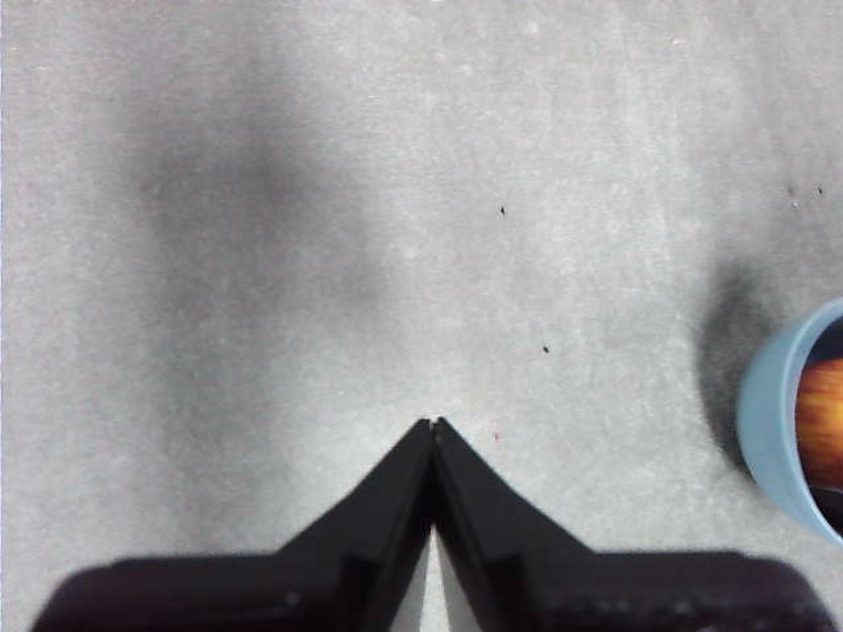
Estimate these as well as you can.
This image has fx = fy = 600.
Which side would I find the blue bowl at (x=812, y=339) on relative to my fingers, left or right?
My answer: right.
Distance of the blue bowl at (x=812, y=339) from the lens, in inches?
About 10.9 in from the camera.
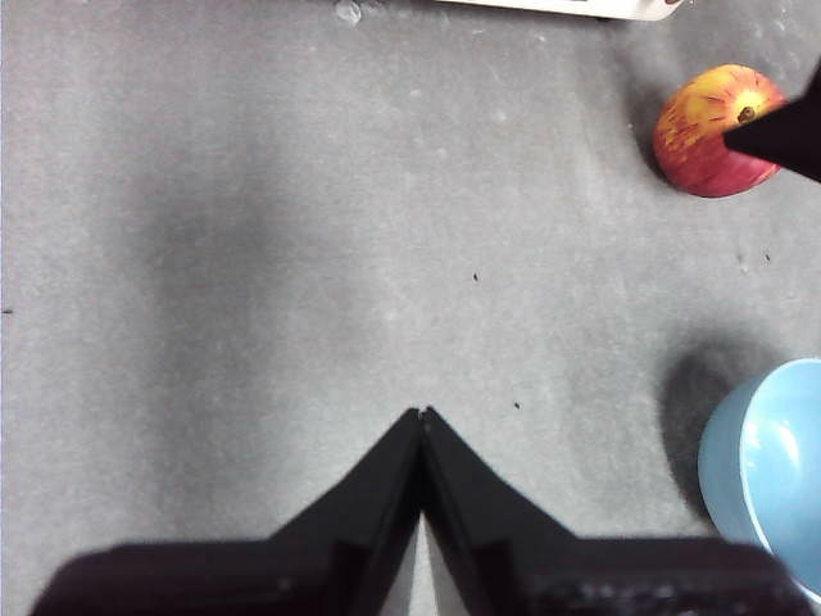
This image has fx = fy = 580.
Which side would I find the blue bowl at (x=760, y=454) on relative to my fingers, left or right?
My answer: right.
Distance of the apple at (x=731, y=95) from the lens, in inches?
About 13.1 in from the camera.
